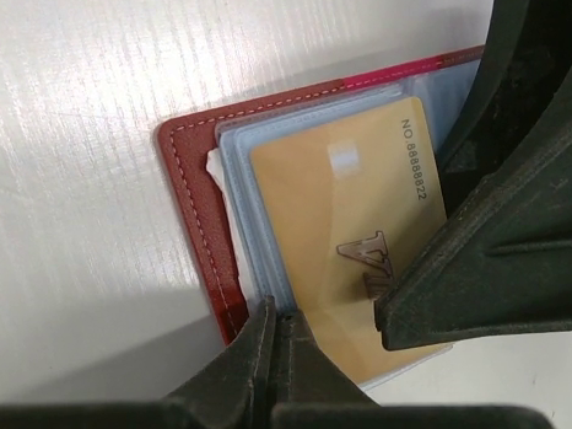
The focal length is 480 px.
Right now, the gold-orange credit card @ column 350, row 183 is 4.6 cm from the gripper tips.
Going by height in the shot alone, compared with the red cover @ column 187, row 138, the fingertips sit lower.
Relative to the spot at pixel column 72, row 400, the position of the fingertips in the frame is higher.
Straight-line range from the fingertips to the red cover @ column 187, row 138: 6.1 cm.
